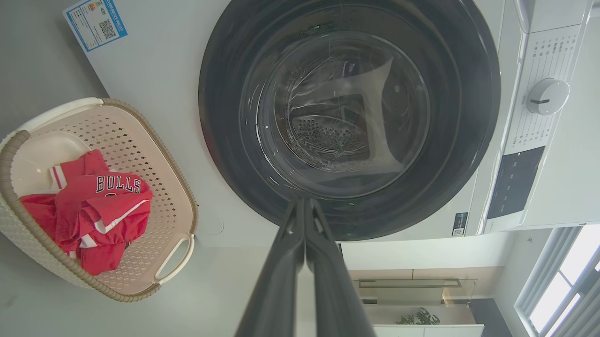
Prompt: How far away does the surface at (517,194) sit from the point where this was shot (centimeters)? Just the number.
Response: 36.0

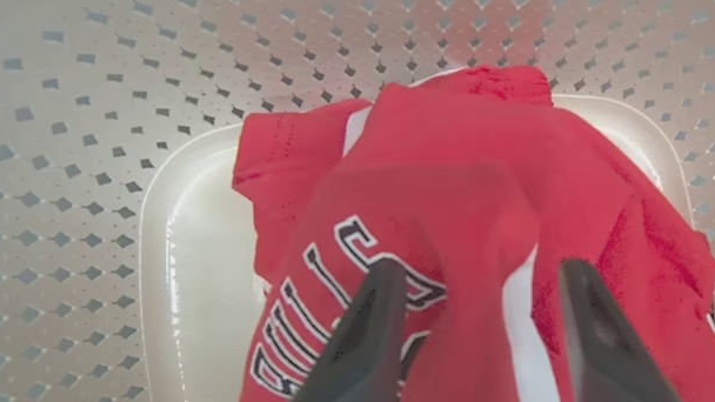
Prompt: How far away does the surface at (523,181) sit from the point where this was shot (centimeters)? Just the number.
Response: 11.9

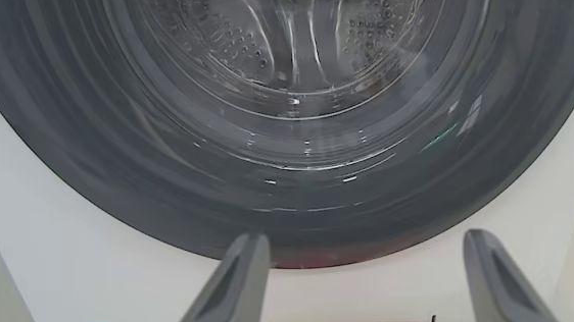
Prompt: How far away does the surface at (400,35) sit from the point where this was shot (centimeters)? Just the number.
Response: 40.5

